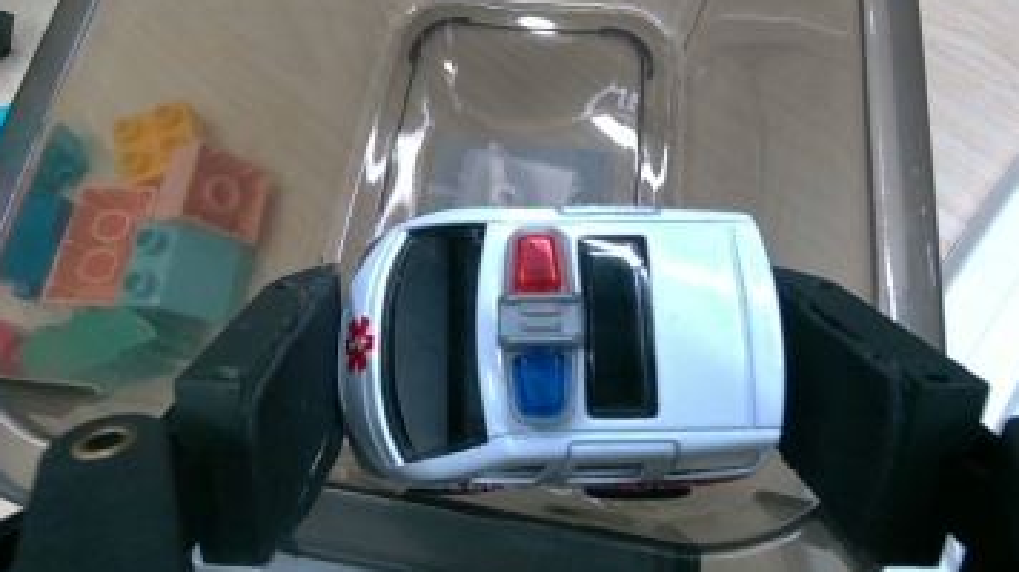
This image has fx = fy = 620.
The small white toy ambulance at x=562, y=333 sits 2.9 in from the camera.
Based on the photo, the length of the small white toy ambulance at x=562, y=333 is estimated at 2.2 in.
The estimated width of the small white toy ambulance at x=562, y=333 is 1.4 in.
